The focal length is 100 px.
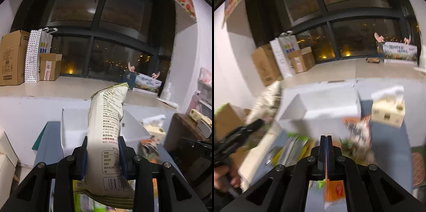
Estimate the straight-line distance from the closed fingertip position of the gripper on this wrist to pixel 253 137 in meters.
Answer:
0.14

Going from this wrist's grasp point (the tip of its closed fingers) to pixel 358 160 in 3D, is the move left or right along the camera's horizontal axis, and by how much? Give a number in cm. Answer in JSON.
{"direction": "right", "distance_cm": 9.5}

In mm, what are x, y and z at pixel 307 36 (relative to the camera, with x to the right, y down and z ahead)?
(-137, -734, 866)

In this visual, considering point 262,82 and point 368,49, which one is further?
point 262,82

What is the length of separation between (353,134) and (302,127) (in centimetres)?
17.5

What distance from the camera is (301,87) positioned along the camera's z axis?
57.2 cm

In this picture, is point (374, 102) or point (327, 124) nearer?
point (327, 124)

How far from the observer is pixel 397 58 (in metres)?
0.50

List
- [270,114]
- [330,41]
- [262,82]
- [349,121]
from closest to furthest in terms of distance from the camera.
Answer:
[270,114]
[349,121]
[330,41]
[262,82]

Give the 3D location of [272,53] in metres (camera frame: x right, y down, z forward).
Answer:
(-0.437, -0.486, 0.757)

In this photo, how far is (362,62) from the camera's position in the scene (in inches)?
25.77

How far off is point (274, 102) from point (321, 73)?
502 mm

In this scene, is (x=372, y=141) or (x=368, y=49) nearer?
(x=372, y=141)

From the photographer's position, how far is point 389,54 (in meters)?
0.51

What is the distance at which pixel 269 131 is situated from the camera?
90.2 centimetres

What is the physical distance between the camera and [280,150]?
12.43 inches

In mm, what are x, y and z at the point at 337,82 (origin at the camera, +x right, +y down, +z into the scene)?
(85, -119, 481)

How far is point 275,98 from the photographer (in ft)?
0.69

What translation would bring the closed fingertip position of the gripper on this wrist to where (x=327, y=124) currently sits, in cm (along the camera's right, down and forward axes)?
(1.4, 1.0, 17.6)

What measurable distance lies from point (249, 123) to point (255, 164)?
758 millimetres

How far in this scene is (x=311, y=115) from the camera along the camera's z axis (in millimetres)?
522

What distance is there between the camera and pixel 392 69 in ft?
1.46

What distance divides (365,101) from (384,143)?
0.26 metres

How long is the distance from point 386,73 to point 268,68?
91.5 cm

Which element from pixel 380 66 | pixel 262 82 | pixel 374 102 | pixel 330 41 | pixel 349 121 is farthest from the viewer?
pixel 262 82

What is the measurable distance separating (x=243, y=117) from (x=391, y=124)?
1.59 m

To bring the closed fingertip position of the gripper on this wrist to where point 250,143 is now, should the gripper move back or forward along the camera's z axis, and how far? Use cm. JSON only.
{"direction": "forward", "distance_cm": 2.6}
